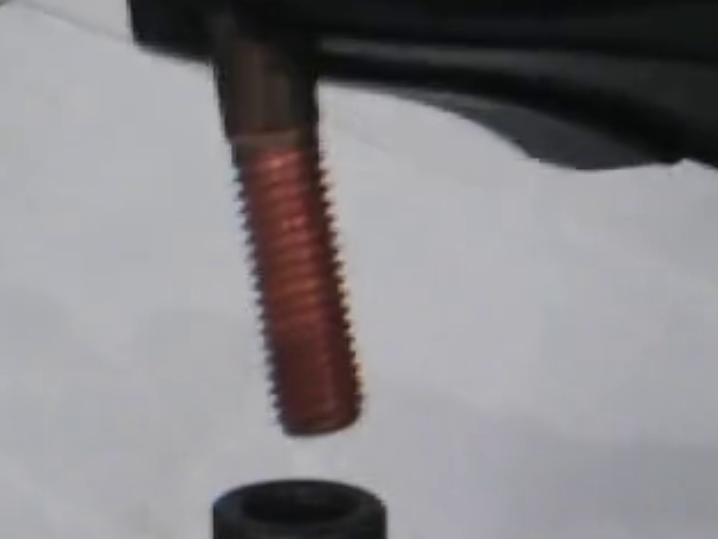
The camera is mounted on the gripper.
The spot at pixel <645, 267> lies at roughly 71.1 cm from the camera.
The distance from the spot at pixel <147, 388> to the spot at pixel <645, 267> is 34.0 cm.
Relative to the camera, the spot at pixel <212, 480> sits at a depth of 48.6 cm.
The picture puts the spot at pixel <638, 280> at a depth of 69.6 cm.
The spot at pixel <386, 441> has a depth from the camera of 53.1 cm.
The camera's distance to the spot at pixel <118, 393> comes out to 51.0 cm.
Along the camera's viewing axis, the spot at pixel <147, 388> is 51.7 cm out.
